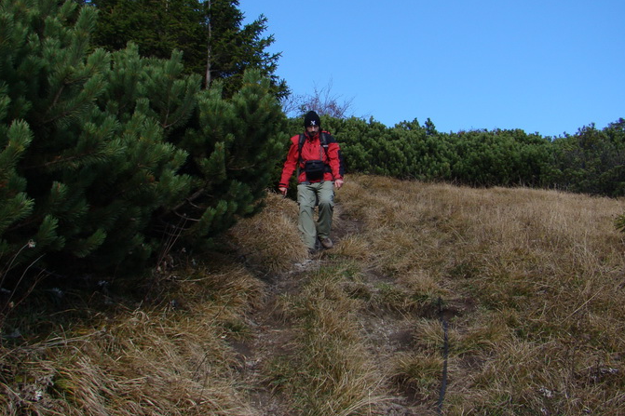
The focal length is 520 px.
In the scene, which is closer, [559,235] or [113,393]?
[113,393]

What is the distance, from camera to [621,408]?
3180mm

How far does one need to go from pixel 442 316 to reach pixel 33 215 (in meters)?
3.67

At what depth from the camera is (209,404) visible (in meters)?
3.41

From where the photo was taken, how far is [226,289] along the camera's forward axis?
5.41m

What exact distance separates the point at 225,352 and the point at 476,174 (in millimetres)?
10080

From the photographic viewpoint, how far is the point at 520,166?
42.4 feet

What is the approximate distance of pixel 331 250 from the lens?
7500mm

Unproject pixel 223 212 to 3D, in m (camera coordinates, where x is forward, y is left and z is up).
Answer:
(4.80, 0.81, -0.04)

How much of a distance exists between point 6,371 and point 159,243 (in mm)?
1776

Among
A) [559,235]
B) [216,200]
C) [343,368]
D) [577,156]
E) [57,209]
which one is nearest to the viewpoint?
[57,209]

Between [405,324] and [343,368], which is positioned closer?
[343,368]

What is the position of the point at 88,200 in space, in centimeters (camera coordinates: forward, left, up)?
(363, 154, 5)

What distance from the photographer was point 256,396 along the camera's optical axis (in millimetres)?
3941

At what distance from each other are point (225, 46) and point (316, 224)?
20.4 feet

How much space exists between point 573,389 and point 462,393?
702mm

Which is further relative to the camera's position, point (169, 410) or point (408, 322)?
point (408, 322)

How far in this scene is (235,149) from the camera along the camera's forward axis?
17.2ft

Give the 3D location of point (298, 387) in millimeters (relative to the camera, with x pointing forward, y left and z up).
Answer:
(3928, 102, -1324)

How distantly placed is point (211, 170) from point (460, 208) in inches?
215

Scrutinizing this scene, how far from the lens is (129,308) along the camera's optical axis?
4321 millimetres

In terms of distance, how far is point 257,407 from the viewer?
12.5 feet

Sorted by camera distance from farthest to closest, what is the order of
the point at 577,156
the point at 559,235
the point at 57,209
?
1. the point at 577,156
2. the point at 559,235
3. the point at 57,209
